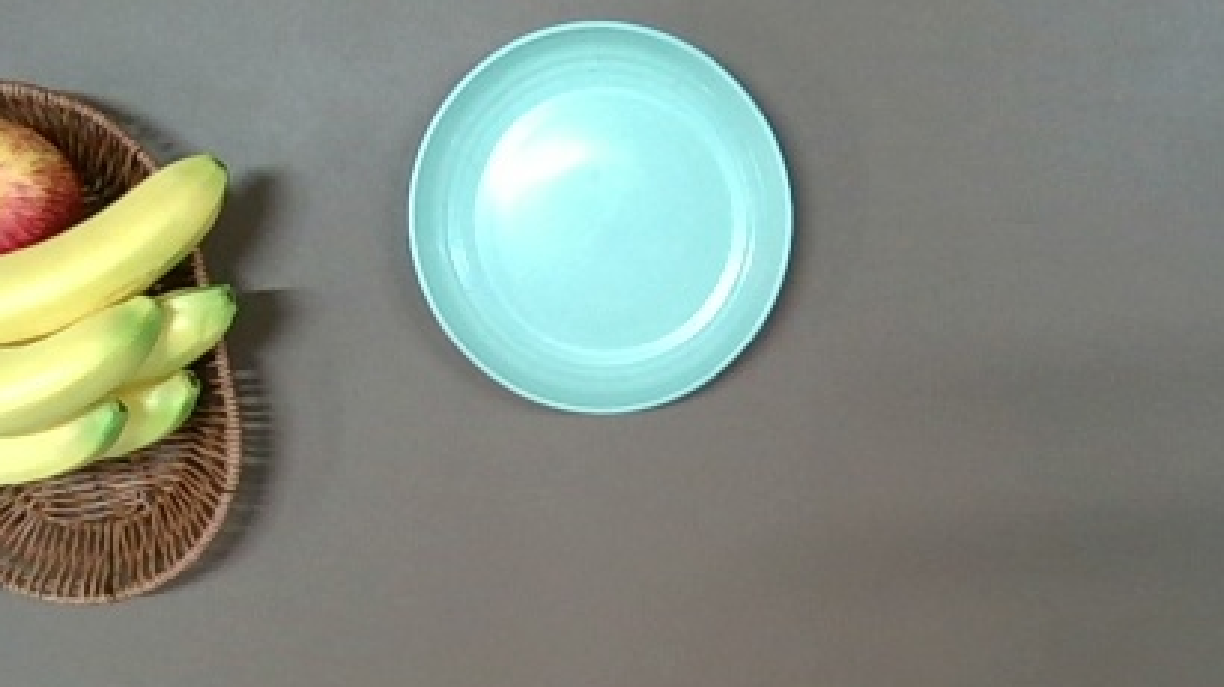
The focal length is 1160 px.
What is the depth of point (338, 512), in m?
0.665
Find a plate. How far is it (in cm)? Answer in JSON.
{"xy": [601, 177], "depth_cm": 61.3}
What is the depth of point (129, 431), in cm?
59.7
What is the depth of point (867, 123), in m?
0.608
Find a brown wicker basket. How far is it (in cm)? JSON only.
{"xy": [108, 533], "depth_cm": 65.7}
